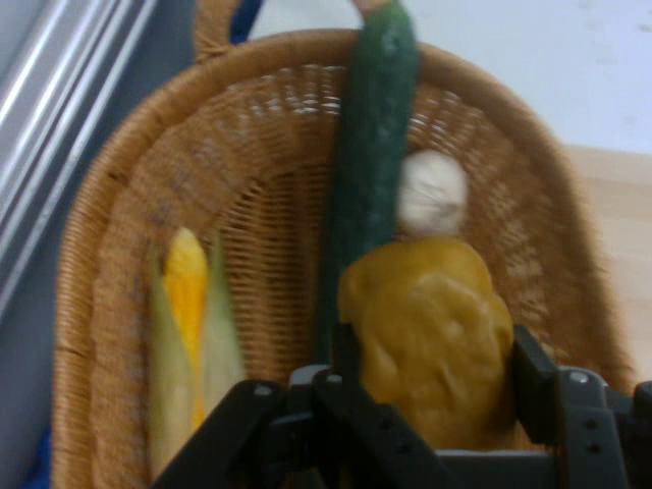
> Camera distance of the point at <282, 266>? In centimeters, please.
37.2 centimeters
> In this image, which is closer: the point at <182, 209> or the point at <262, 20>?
the point at <182, 209>
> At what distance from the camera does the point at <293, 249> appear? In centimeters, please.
37.4 centimeters
